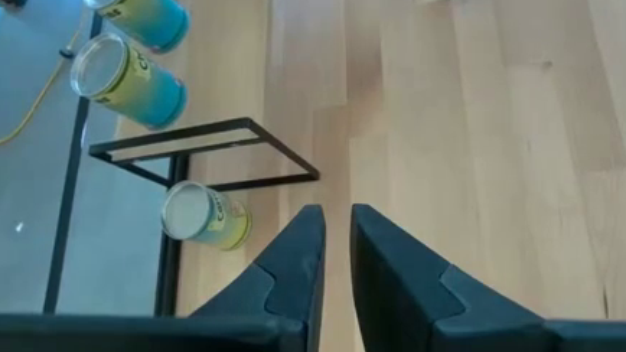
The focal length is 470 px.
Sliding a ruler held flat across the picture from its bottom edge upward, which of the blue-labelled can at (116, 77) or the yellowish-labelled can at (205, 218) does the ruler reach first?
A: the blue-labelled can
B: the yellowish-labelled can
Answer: B
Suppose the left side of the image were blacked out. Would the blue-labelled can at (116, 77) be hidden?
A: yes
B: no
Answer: A
